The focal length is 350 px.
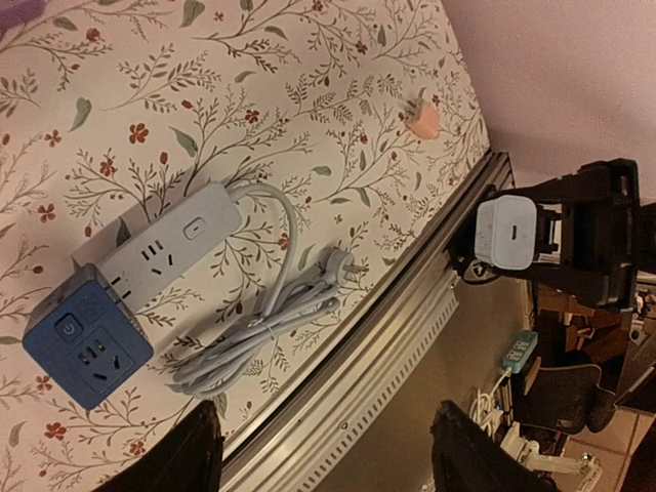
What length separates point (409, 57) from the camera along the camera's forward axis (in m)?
0.44

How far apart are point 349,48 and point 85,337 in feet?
1.25

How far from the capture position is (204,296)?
0.939ft

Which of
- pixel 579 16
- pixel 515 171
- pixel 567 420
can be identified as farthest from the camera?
pixel 567 420

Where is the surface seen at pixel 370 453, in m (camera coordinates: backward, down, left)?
(-0.454, 0.316, -0.067)

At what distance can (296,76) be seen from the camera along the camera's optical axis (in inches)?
12.79

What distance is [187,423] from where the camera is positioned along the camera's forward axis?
0.251 ft

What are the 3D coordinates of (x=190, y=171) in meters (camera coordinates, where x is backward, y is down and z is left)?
(-0.268, -0.057, 0.111)

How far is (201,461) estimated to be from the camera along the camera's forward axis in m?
0.08

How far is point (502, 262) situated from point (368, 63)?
12.22 inches

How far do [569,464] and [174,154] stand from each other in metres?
1.13

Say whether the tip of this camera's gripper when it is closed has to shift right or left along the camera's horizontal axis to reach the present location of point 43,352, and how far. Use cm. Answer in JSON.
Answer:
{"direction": "left", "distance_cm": 15.0}

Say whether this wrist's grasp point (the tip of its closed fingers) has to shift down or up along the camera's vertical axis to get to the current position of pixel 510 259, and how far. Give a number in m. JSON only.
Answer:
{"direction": "up", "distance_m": 0.042}

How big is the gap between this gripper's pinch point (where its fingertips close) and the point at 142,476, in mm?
54

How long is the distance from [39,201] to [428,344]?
20.68 inches

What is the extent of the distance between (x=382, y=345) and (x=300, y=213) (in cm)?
21.8

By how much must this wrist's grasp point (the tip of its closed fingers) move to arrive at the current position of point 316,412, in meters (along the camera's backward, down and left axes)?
(-0.287, 0.150, 0.011)

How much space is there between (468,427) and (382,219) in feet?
1.17

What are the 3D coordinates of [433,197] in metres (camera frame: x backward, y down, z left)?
(-0.488, -0.064, -0.156)

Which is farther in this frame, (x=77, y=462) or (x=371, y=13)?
(x=371, y=13)

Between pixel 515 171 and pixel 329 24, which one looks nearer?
pixel 329 24

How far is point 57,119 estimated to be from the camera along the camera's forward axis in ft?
0.64

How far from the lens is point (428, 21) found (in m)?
0.46

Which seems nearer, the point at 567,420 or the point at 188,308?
the point at 188,308

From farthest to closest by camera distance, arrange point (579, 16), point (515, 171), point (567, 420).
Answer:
1. point (567, 420)
2. point (515, 171)
3. point (579, 16)

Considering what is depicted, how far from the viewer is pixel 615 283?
164 mm

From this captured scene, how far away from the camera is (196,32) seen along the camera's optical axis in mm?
253
